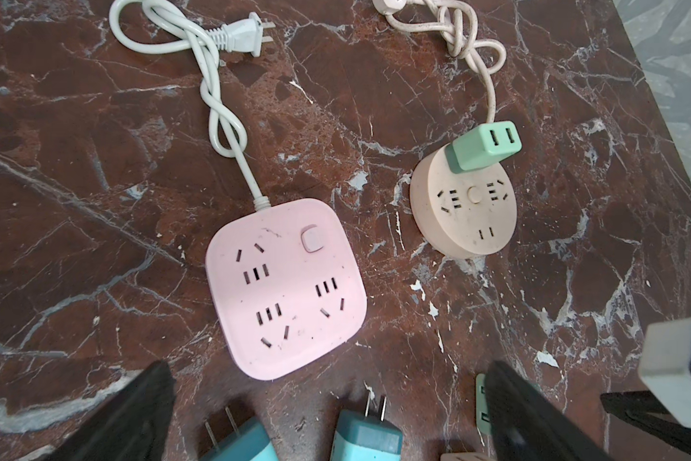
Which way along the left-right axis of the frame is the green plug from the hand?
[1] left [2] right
2
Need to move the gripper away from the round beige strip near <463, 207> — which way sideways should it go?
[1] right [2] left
2
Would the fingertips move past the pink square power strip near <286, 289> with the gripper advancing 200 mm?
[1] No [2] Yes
2
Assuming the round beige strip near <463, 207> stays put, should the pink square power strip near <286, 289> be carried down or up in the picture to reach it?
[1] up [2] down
1
